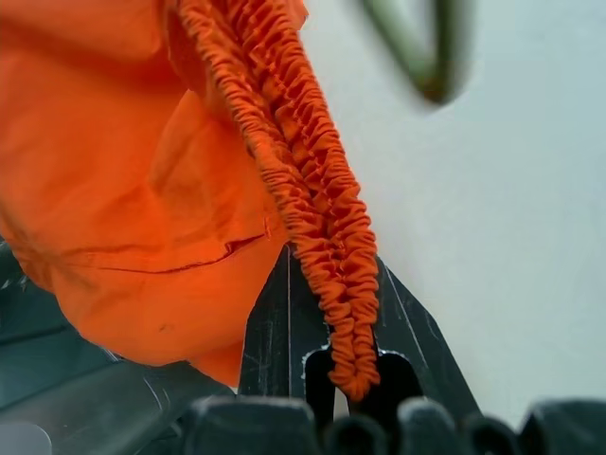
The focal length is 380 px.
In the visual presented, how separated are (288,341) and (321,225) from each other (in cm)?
2.1

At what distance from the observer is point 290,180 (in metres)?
0.068

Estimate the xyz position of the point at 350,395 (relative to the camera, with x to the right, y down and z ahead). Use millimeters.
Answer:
(9, 28, 61)

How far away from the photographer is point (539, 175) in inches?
9.36

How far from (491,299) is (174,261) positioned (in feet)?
0.559

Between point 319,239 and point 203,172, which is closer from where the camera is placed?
point 319,239

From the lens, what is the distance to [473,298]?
20.8 centimetres

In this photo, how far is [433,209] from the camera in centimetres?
22.6

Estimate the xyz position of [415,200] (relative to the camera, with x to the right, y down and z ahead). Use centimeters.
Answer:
(7.1, -1.6, 22.8)

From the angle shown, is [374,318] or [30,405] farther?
[30,405]

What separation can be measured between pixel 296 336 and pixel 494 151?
23.2 cm

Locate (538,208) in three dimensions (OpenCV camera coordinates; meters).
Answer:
(0.148, -0.011, 0.230)

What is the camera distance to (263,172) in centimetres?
6.8

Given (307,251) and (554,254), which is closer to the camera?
(307,251)

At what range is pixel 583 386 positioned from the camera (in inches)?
7.59

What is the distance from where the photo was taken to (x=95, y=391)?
0.331 m

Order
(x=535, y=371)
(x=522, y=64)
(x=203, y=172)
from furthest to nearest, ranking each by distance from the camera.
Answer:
(x=522, y=64) > (x=535, y=371) > (x=203, y=172)

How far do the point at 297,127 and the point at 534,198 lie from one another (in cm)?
21.9

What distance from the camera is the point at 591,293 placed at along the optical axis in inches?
8.34

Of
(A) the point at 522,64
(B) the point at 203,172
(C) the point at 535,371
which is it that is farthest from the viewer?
(A) the point at 522,64

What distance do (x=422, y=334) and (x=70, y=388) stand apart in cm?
36.5

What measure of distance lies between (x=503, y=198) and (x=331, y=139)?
20.3 centimetres

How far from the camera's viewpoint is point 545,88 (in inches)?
10.28
